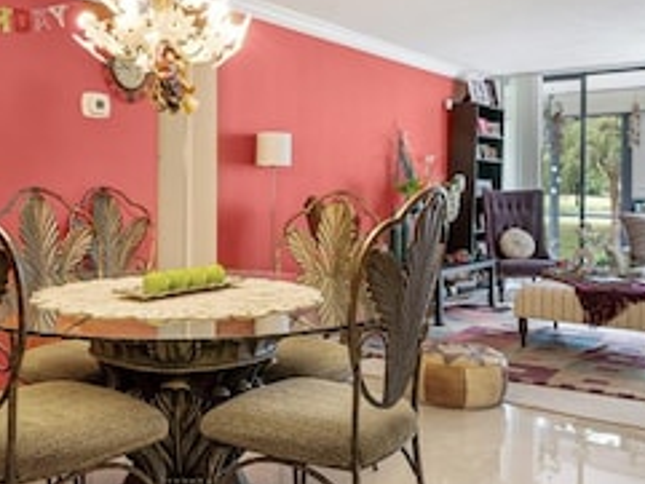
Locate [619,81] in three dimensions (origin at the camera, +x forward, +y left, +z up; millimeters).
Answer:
(8402, -3107, 1721)

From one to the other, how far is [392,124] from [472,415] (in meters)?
3.43

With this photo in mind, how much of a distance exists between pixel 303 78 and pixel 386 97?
130 cm

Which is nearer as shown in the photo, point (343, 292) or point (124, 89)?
point (343, 292)

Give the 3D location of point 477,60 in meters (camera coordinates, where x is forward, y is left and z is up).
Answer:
(7.44, -1.45, 1.75)

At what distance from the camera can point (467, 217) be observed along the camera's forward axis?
7.37m

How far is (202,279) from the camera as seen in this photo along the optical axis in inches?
104

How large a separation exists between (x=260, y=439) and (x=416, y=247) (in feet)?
2.12

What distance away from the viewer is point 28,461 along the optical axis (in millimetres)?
1763

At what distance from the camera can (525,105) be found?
28.6 ft

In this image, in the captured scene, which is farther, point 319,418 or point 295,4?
point 295,4

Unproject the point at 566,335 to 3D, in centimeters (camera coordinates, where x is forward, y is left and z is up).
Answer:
(570, -171, -66)

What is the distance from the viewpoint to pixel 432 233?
2.07m

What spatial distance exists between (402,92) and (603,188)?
2.93 m

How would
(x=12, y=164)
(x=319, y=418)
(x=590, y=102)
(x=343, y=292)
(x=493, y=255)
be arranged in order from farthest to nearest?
(x=590, y=102)
(x=493, y=255)
(x=12, y=164)
(x=343, y=292)
(x=319, y=418)

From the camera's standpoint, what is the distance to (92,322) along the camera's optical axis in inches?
81.5

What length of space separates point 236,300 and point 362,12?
339 centimetres

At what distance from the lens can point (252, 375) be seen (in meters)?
2.46

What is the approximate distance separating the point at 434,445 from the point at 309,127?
2873 millimetres

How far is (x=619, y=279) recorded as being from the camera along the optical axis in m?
5.32

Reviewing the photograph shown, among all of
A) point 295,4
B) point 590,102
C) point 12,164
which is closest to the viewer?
point 12,164

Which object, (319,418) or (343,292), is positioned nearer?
(319,418)

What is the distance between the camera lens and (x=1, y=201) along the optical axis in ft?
11.2
